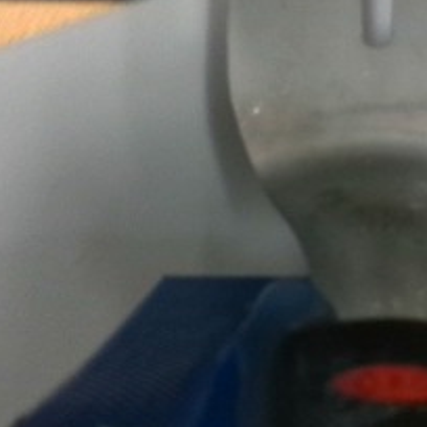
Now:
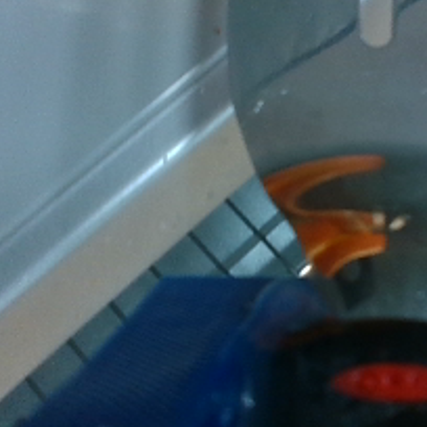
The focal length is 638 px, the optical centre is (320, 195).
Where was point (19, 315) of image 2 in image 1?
out of view
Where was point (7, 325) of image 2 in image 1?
out of view
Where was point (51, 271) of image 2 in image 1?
out of view
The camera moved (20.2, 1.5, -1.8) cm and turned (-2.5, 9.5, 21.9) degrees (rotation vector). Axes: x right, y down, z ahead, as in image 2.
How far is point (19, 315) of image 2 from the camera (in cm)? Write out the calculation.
Match in image 1: out of view, so can't triangulate
Depth ≈ 12.3 cm
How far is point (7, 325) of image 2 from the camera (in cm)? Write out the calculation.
Match in image 1: out of view, so can't triangulate
Depth ≈ 12.2 cm
